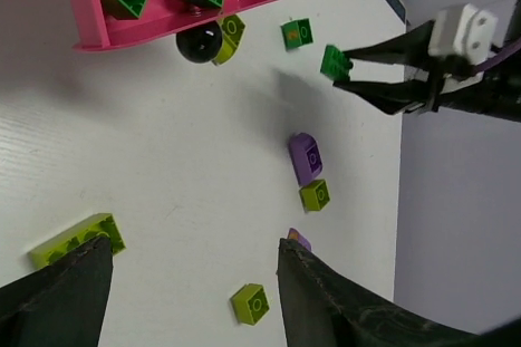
Suppose the curved green lego @ (99, 224) was the goal and the gripper had been traveling to the left as the camera sees it. Has it overshot or stopped short?
Answer: Stopped short
Which direction, left or right in the image, do you nudge the dark green lego @ (337, 66) to move it farther from the curved green lego @ (99, 224)?
Answer: Right
